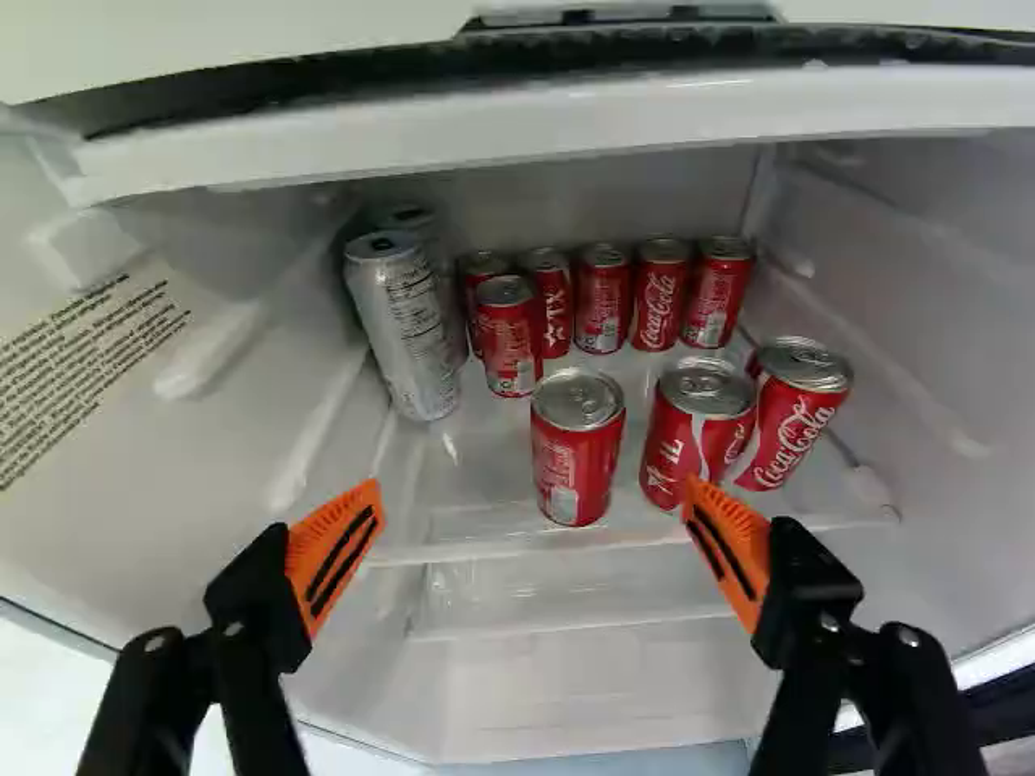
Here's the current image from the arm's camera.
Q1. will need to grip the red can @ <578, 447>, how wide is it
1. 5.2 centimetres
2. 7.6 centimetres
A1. 1

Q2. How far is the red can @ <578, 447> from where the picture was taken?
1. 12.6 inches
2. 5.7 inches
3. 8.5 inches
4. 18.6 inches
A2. 3

